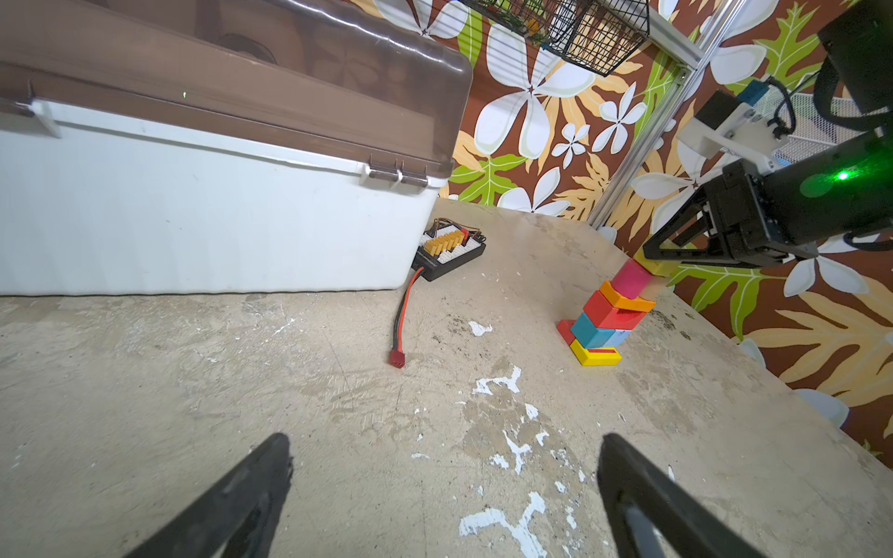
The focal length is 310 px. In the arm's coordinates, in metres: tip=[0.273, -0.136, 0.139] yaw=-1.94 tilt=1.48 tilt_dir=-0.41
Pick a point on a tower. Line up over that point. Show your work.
Tower: at (606, 316)
Spot straight below the gripper: below the image
Gap right in the image ≈ 0.217 m
Gap up in the image ≈ 0.216 m
Image right, in the arm's axes = (cos(yaw), sin(yaw)) = (cos(-1.94), sin(-1.94)) = (-0.361, -0.933)
Image up, in the arm's axes = (-sin(yaw), cos(yaw)) = (0.933, -0.361)
Move = gap right × image right + gap up × image up = 0.217 × (-0.361, -0.933) + 0.216 × (0.933, -0.361) = (0.123, -0.280) m
New position = tip + move = (0.273, -0.136) + (0.123, -0.280) = (0.396, -0.416) m
Length of the move = √(0.123² + (-0.280)²) = 0.306 m
Lined up already (within 0.02 m)? 0.306 ≥ 0.02, so no
